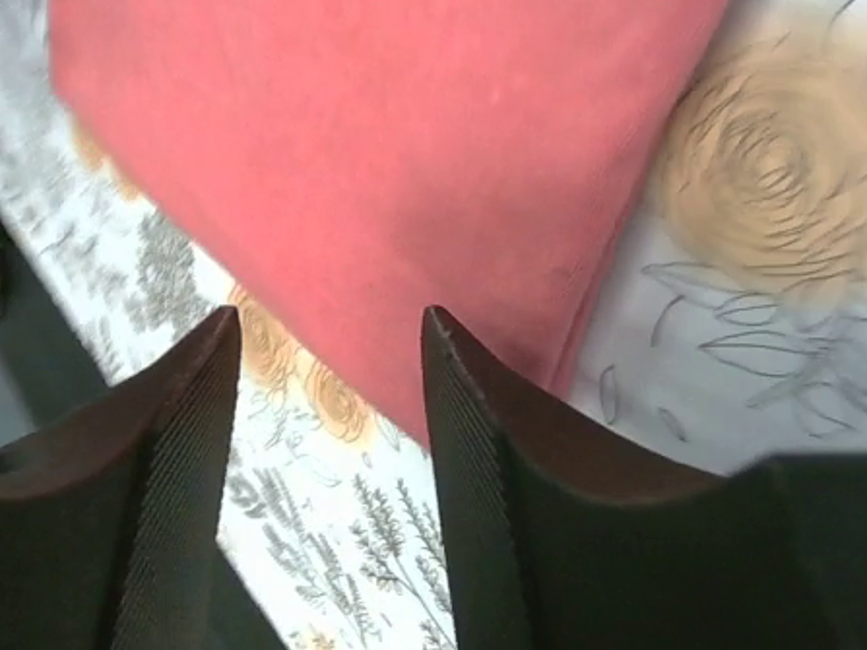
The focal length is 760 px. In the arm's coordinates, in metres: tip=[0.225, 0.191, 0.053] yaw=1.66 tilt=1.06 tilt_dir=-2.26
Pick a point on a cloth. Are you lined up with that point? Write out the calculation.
Cloth: pixel (388, 6)
Going straight down, the gripper lands at: (455, 288)
Error right in the image ~ -0.020 m
Error up in the image ~ 0.062 m
Image right, in the arm's axes = (cos(yaw), sin(yaw)) = (cos(1.66), sin(1.66)) = (-0.089, 0.996)
Image up, in the arm's axes = (-sin(yaw), cos(yaw)) = (-0.996, -0.089)
Move = error right * image right + error up * image up = -0.020 * (-0.089, 0.996) + 0.062 * (-0.996, -0.089) = (-0.060, -0.025) m
Goal = tip + move = (0.225, 0.191) + (-0.060, -0.025) = (0.165, 0.166) m
Length of the move = sqrt((-0.060)**2 + (-0.025)**2) = 0.065 m
Lined up (within 0.02 m)? 0.065 >= 0.02, so no
